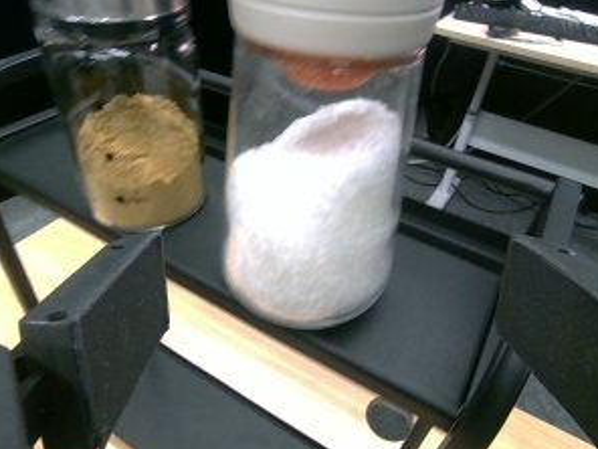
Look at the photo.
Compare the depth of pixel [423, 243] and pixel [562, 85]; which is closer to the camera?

pixel [423, 243]

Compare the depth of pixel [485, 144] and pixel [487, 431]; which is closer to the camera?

pixel [487, 431]

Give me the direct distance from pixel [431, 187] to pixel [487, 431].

6.3 ft

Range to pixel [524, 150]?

5.9 ft

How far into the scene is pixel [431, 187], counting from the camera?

6.6 ft

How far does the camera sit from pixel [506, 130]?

5.9 ft

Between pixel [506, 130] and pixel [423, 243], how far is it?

5.8 ft

